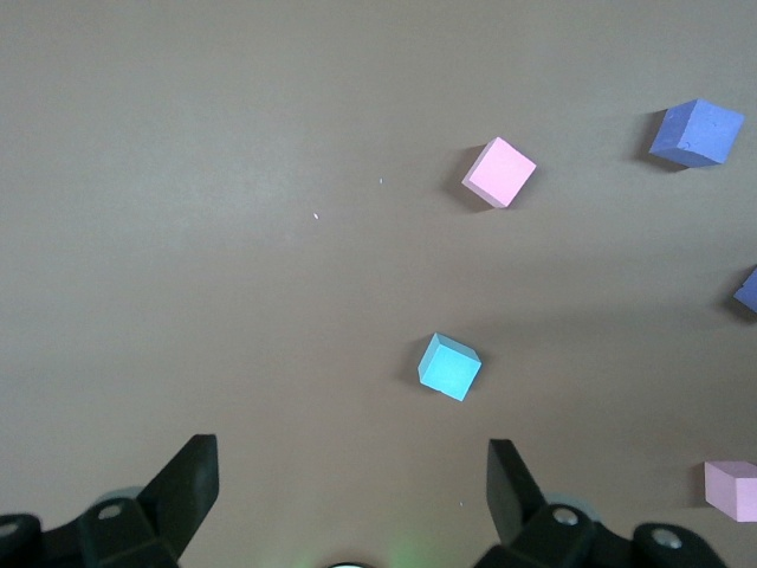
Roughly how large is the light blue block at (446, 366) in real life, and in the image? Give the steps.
Actual size ≈ 7.3 cm
Endpoints: (424, 355), (473, 380)
Apparent size = √((473 - 424)² + (380 - 355)²) = 55 px
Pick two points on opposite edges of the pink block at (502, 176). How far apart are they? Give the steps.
Actual size ≈ 6.3 cm
Endpoints: (477, 158), (520, 189)
Apparent size = √((520 - 477)² + (189 - 158)²) = 53 px
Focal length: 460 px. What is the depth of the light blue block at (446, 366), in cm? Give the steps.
Distance = focal length × actual size / apparent size = 460 × 7.3 / 55 = 61.1 cm
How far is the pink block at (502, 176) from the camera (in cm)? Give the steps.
Distance = focal length × actual size / apparent size = 460 × 6.3 / 53 = 54.7 cm
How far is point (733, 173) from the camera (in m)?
0.611
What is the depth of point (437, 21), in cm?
58.4
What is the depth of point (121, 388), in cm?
66.8
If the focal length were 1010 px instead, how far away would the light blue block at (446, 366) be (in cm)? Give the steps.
Distance = focal length × actual size / apparent size = 1010 × 7.3 / 55 = 134.1 cm
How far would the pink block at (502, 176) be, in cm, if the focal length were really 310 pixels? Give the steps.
Distance = focal length × actual size / apparent size = 310 × 6.3 / 53 = 36.8 cm
